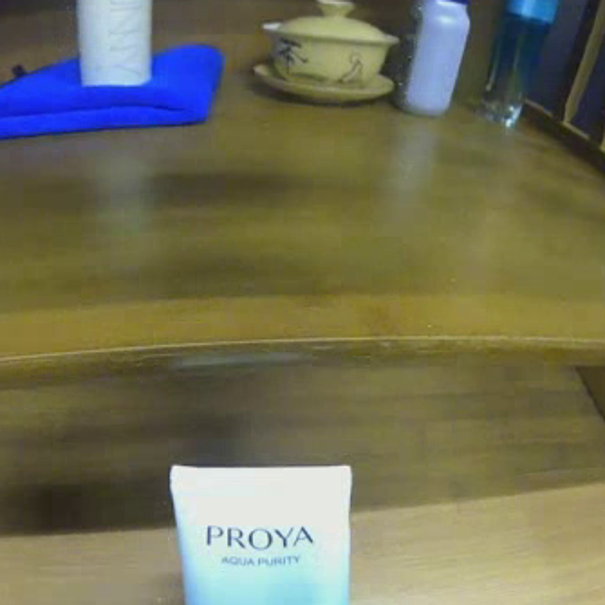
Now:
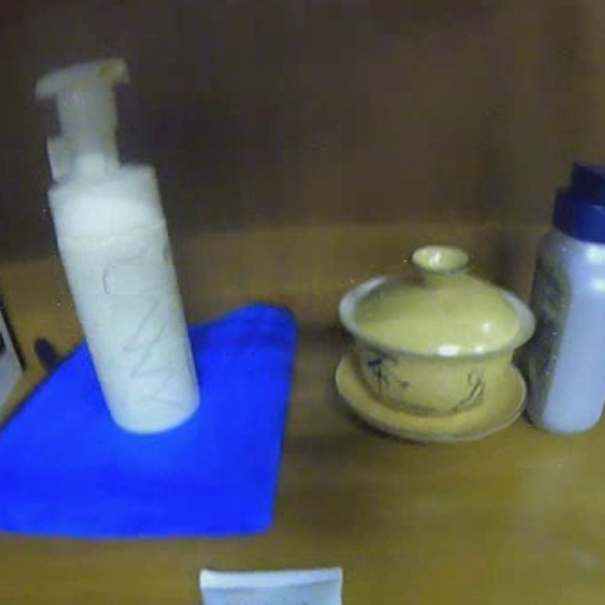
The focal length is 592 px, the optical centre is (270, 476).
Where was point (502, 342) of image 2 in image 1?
[377, 39]
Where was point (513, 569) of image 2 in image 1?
[381, 155]
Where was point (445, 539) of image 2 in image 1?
[330, 141]
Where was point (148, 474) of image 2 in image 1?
[118, 98]
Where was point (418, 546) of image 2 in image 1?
[311, 142]
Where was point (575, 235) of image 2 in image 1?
out of view
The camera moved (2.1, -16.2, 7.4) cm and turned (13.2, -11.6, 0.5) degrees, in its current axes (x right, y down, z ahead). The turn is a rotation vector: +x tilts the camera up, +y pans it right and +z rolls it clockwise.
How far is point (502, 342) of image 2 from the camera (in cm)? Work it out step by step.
Match in image 1: (377, 39)
Lens distortion: too large to triangulate
Depth by eye: about 21.1 cm
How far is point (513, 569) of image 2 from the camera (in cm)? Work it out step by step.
Match in image 1: (381, 155)
Lens distortion: too large to triangulate
Depth by eye: about 19.8 cm
